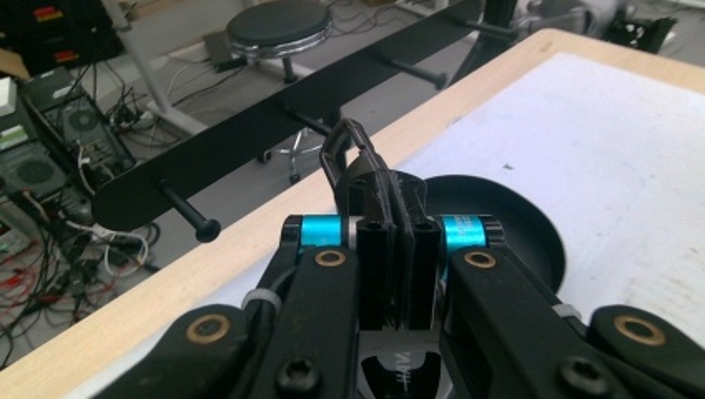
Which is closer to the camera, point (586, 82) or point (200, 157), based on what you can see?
point (200, 157)

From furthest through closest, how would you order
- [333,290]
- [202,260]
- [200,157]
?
[202,260]
[200,157]
[333,290]

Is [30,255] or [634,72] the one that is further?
[30,255]

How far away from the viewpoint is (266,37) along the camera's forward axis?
3.287ft

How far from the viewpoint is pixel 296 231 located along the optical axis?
93 millimetres

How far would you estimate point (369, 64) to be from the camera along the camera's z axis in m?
0.200

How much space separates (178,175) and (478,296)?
5.05 inches

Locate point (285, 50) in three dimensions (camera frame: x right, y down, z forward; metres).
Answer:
(-0.190, -0.419, 1.012)

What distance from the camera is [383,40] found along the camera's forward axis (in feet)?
0.653

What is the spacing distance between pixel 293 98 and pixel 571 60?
0.537 m

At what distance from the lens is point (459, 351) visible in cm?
7.6

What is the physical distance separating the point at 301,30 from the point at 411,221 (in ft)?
3.463

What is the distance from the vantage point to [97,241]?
1.190 meters

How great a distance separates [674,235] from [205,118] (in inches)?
65.73

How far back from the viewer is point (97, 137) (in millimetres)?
1286

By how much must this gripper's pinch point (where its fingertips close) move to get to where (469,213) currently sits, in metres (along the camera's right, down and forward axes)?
(0.103, 0.006, 0.234)

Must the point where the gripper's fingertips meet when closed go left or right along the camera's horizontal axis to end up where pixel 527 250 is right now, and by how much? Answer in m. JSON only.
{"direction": "right", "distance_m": 0.144}

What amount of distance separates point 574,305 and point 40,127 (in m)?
1.436

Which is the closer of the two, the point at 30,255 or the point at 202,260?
the point at 202,260

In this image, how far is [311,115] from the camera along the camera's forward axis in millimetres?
185

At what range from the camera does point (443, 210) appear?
0.353m

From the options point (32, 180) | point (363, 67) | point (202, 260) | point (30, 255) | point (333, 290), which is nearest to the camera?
point (333, 290)

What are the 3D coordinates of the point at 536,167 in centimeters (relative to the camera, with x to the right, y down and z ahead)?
(20.1, -3.6, 39.4)

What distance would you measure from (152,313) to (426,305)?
31.2 centimetres

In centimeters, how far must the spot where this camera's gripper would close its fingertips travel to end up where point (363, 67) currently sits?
11.6

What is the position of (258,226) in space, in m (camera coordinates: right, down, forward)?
(-0.101, 0.029, 0.386)

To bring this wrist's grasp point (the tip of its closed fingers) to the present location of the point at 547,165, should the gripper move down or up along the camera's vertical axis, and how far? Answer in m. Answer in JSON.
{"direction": "up", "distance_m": 0.045}
